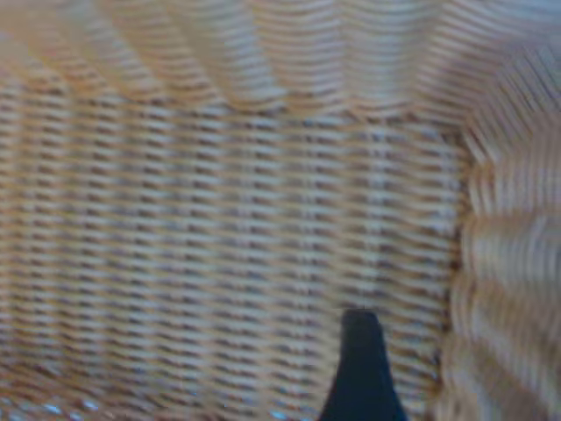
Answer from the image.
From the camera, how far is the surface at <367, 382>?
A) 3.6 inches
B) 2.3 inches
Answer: A) 3.6 inches
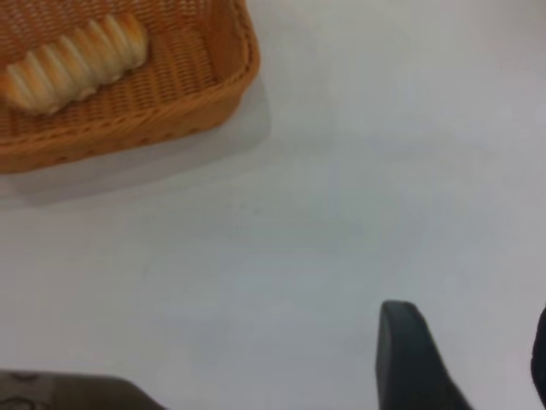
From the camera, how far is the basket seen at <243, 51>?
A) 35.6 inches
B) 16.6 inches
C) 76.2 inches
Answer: B) 16.6 inches
